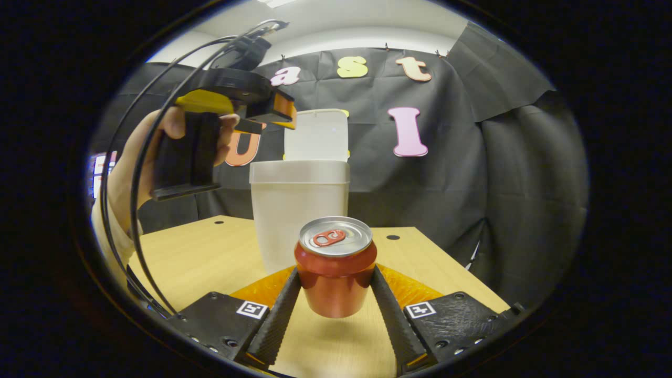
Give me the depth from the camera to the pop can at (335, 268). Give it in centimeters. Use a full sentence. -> The camera is separated from the pop can at (335, 268) by 9.6 cm.
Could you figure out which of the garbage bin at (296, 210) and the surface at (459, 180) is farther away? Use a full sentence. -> Of the garbage bin at (296, 210) and the surface at (459, 180), the camera is farther from the surface at (459, 180).
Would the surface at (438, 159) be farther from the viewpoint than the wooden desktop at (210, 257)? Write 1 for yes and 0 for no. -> 1
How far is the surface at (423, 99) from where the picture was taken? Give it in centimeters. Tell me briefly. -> The depth of the surface at (423, 99) is 65.6 cm.
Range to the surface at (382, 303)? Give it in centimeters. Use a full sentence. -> The surface at (382, 303) appears at a camera distance of 8.6 cm.
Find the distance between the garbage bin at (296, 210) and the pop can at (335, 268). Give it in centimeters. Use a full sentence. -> A string stretched from the garbage bin at (296, 210) to the pop can at (335, 268) would measure 21.1 cm.
